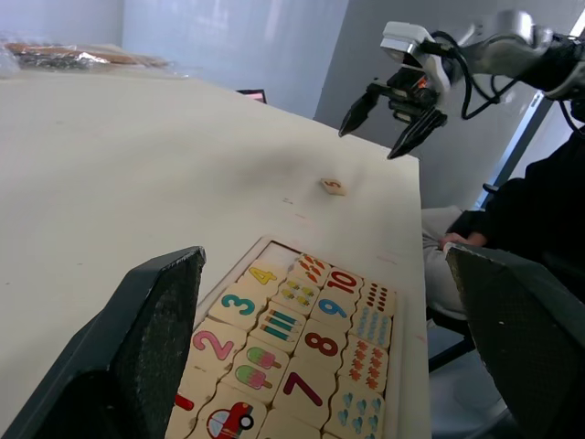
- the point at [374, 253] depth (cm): 35.2
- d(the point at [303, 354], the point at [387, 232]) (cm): 22.5
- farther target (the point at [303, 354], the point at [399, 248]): point at [399, 248]
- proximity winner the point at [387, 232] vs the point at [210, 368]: point at [210, 368]
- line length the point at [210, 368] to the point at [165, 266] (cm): 13.0
